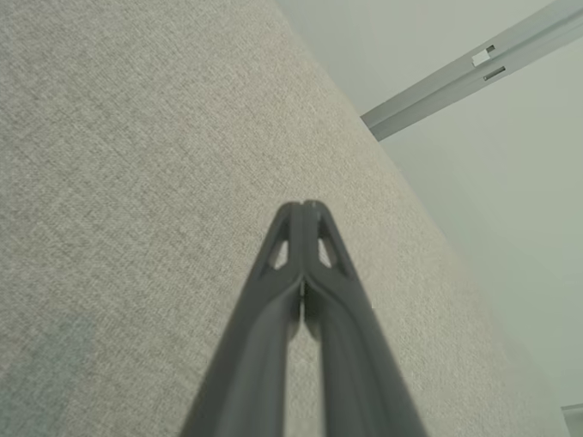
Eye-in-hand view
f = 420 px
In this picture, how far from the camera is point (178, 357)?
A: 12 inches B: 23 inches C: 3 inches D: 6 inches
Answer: D
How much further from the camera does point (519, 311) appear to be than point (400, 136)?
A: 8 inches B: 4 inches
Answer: A
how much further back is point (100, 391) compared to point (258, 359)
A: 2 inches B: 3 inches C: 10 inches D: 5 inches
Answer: B
